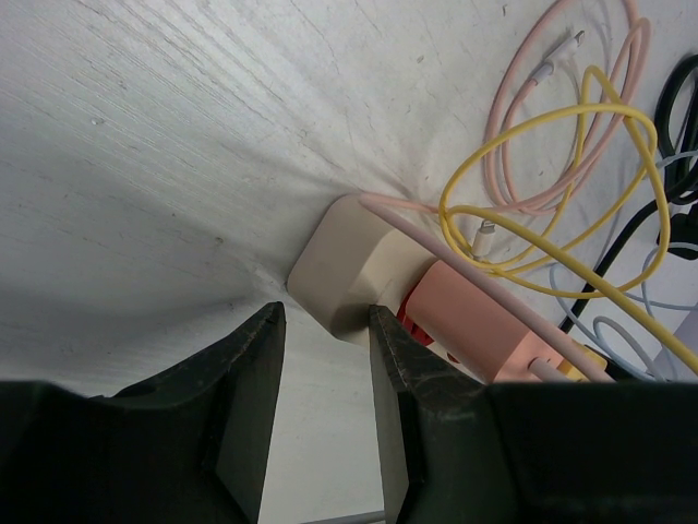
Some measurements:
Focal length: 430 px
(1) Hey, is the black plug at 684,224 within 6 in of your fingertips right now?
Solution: no
